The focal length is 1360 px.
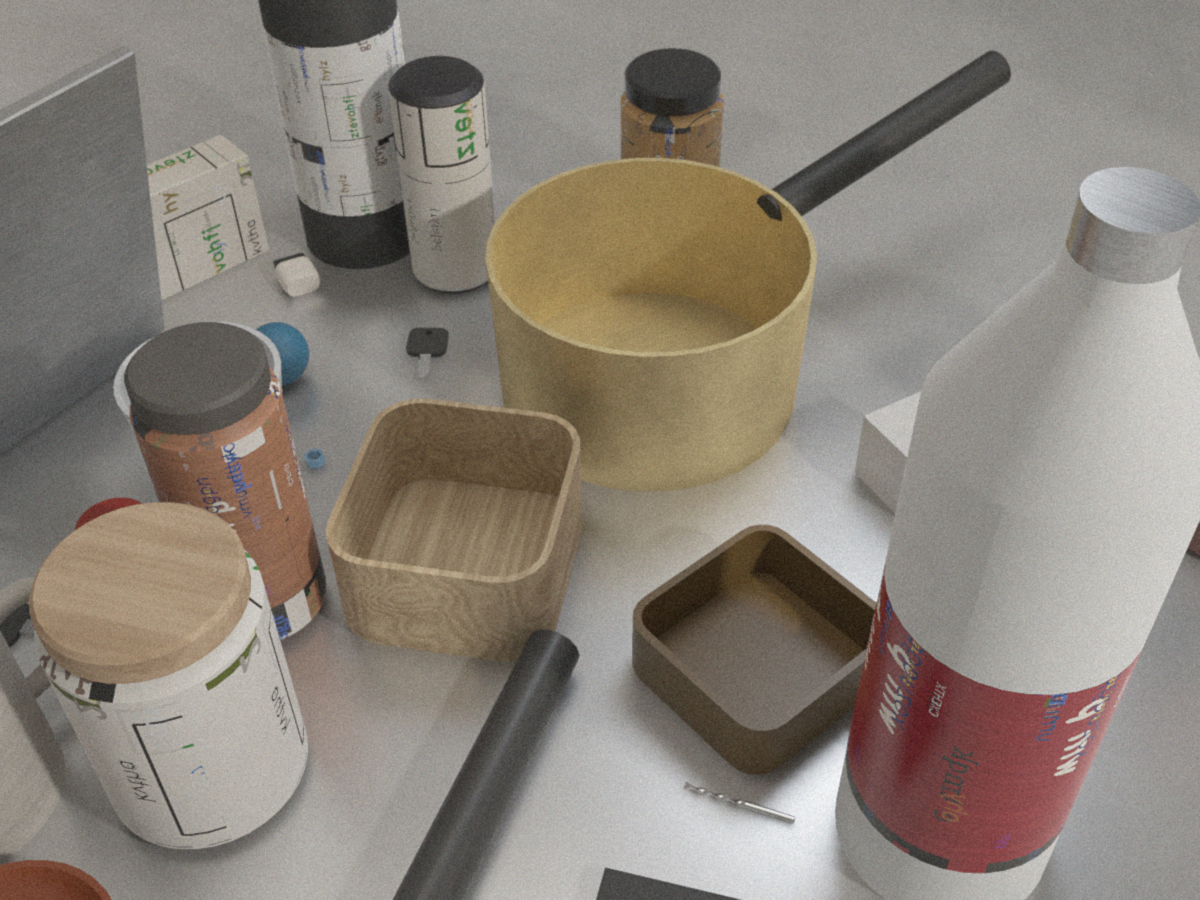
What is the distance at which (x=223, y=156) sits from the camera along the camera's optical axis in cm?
80.8

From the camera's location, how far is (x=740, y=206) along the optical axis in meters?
0.75

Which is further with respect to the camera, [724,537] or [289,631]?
[724,537]

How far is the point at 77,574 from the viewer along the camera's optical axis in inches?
19.72

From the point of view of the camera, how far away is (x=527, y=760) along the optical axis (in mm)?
575

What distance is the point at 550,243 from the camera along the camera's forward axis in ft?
2.52

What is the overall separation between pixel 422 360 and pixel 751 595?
0.25 metres

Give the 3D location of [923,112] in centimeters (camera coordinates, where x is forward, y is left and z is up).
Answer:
(75.7, -18.1, 18.9)

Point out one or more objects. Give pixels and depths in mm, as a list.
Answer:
- plug [296,274]: 820 mm
- tray [754,646]: 631 mm

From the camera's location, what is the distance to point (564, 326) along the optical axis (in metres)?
0.80

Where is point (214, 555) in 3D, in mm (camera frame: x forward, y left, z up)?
(507, 144, -39)

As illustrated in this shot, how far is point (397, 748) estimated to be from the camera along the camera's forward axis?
597mm

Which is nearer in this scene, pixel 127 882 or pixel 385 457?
pixel 127 882

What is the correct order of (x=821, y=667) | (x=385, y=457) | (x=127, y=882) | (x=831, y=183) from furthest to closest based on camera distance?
(x=831, y=183)
(x=385, y=457)
(x=821, y=667)
(x=127, y=882)

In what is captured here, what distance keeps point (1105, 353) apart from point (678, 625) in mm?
316

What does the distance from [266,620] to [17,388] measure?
0.909 ft

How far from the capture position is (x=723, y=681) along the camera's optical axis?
0.62m

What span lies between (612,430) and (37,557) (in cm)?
29.5
